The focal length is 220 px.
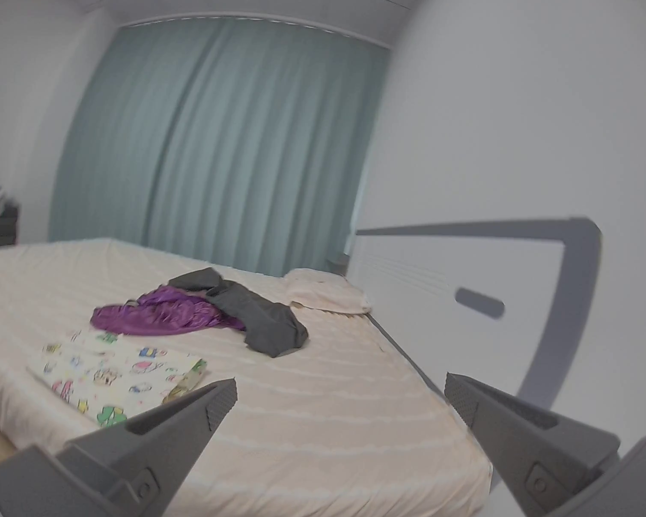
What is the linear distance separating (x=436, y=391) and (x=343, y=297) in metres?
0.638

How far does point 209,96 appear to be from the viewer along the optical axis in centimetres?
164.2

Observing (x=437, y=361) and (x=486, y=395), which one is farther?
(x=437, y=361)

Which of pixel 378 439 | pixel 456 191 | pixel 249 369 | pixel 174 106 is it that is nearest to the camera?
pixel 378 439

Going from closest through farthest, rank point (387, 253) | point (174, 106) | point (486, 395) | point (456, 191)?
point (486, 395) < point (456, 191) < point (387, 253) < point (174, 106)

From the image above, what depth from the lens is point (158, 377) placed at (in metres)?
0.303

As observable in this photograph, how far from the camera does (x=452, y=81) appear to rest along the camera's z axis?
0.671 metres

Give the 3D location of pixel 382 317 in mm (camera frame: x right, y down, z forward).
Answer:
(251, 247, 892)

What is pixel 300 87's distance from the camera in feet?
5.722

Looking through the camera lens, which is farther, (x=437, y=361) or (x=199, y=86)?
(x=199, y=86)

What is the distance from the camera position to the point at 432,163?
76.6cm

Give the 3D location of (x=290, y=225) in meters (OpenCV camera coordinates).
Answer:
(-0.276, -0.271, 1.846)

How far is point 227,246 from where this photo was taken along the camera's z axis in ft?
5.877

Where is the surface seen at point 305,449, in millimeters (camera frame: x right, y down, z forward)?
(-32, 298, 277)

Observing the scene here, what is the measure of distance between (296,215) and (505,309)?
1697 mm

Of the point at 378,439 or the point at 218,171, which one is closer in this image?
the point at 378,439

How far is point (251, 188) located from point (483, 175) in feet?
5.535

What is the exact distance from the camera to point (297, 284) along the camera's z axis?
1064mm

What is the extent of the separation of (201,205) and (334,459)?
195.6 centimetres

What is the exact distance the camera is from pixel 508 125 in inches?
15.64

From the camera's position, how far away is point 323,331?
79.1 cm

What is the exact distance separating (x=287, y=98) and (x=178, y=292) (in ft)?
6.237

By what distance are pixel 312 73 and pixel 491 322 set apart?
235.8cm
